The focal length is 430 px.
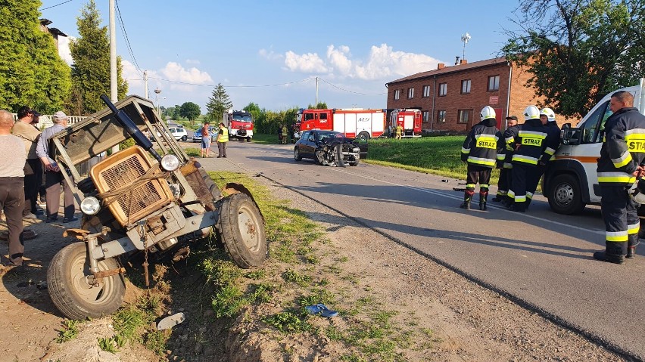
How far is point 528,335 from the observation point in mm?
3498

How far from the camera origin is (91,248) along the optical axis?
4.15 meters

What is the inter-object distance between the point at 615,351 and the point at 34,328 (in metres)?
4.90

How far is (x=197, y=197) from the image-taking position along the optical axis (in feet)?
17.4

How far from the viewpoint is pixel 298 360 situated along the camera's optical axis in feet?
10.2

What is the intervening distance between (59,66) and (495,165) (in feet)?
54.0

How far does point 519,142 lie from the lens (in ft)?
28.4

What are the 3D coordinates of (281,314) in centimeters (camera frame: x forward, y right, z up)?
(382, -36, -117)

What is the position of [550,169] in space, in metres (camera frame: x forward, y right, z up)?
(8.75, 4.61, 0.23)

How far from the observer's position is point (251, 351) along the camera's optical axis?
338cm

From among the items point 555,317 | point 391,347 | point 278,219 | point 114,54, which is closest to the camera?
point 391,347

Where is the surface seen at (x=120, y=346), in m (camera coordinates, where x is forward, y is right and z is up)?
(3.97, -1.85, -1.52)

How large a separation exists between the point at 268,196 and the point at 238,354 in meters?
6.47

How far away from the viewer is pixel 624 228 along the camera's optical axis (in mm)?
5266

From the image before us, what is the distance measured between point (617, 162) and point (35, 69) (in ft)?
57.9

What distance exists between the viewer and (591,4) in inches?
655

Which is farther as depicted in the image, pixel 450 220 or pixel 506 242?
pixel 450 220

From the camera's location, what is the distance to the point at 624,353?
3.21 metres

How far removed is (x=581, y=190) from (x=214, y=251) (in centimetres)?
662

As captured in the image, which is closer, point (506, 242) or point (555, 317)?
point (555, 317)

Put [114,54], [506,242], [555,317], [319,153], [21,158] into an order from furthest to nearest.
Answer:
[319,153] > [114,54] > [506,242] > [21,158] > [555,317]

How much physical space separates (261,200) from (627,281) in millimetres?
6464

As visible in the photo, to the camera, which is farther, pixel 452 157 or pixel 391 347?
pixel 452 157
